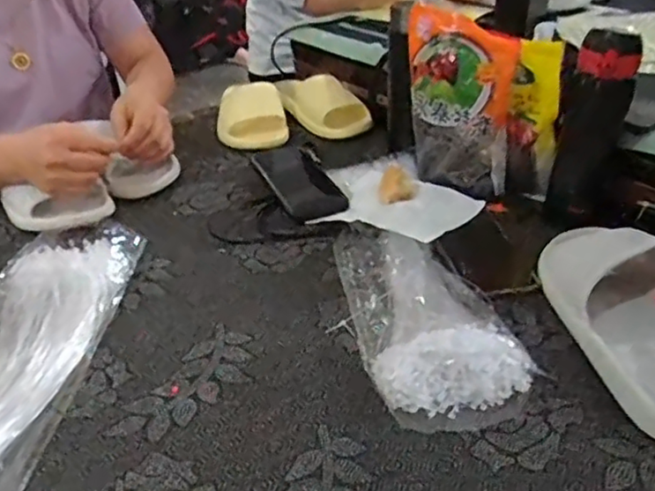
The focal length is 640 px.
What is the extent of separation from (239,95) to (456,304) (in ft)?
1.88

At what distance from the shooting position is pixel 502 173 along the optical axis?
748mm

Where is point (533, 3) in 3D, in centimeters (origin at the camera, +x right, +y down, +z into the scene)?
(27.9, -32.6, 84.9)

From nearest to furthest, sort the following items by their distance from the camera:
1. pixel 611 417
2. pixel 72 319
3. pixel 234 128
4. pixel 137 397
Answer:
1. pixel 611 417
2. pixel 137 397
3. pixel 72 319
4. pixel 234 128

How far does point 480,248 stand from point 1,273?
21.61 inches

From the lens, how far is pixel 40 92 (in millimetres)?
1048

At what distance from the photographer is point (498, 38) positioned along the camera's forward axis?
0.66m

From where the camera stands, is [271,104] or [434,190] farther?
[271,104]

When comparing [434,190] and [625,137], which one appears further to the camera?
[434,190]

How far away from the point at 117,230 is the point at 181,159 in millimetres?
265

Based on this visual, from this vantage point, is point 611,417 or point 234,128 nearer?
point 611,417

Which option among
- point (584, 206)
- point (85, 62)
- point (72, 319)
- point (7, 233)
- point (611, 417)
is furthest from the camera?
point (85, 62)

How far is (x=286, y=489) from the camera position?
0.46 meters

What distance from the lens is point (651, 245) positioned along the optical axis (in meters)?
0.55

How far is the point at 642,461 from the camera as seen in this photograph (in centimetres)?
45.3

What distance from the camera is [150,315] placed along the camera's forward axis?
0.65 m

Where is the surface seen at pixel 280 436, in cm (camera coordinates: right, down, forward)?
(-3.6, 15.0, 50.2)

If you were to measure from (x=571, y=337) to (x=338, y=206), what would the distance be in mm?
325

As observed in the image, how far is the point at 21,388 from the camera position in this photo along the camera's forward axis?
0.55 meters

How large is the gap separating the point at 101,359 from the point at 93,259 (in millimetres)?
129

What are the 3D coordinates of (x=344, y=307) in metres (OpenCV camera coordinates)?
(0.017, 0.060, 0.617)

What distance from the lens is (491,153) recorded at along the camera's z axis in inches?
29.10

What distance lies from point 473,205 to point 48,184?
508 millimetres
